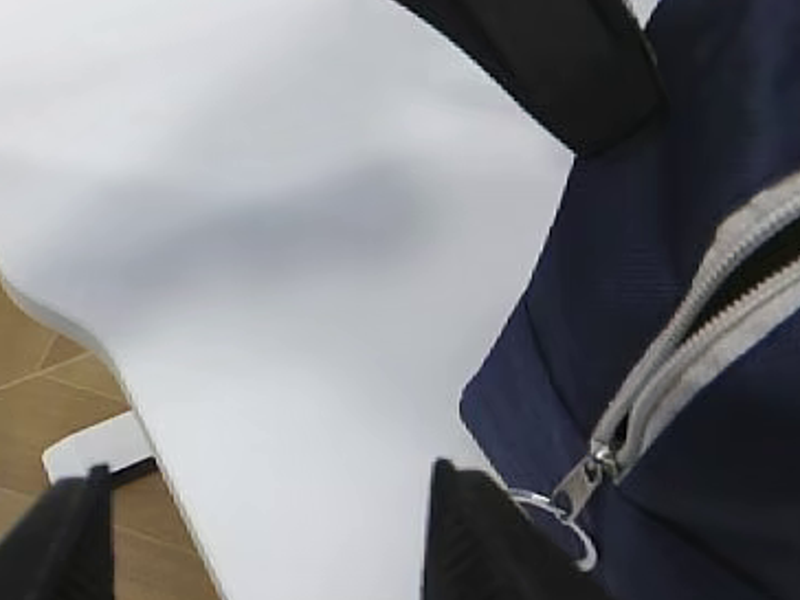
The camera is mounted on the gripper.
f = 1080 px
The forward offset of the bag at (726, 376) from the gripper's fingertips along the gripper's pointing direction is 76 mm.
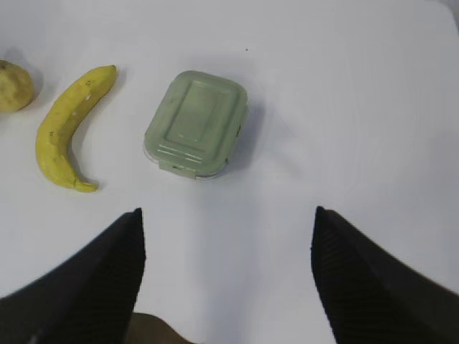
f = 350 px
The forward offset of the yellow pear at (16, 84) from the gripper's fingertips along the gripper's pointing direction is 355 mm.
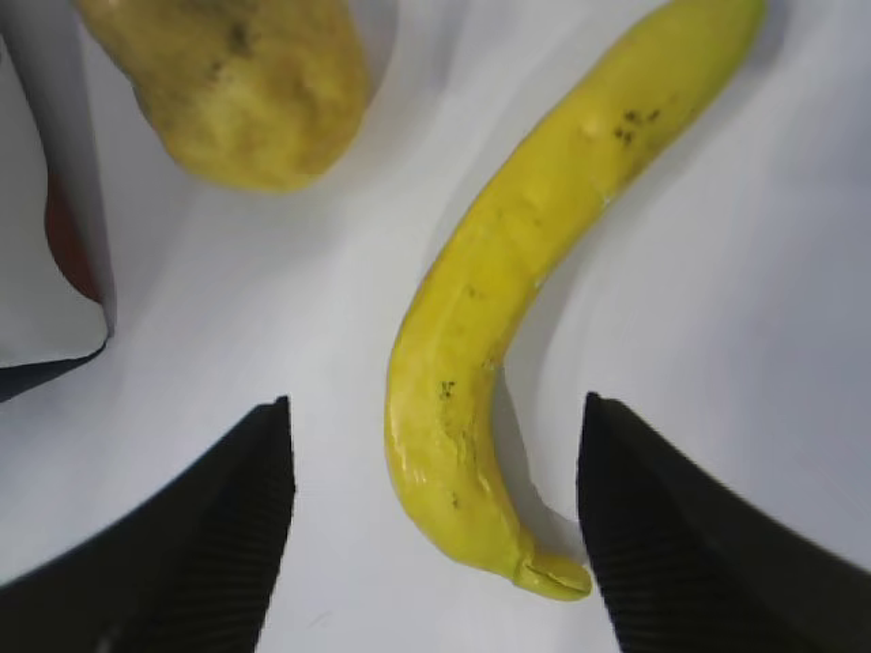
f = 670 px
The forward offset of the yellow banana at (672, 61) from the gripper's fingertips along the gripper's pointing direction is 102 mm.
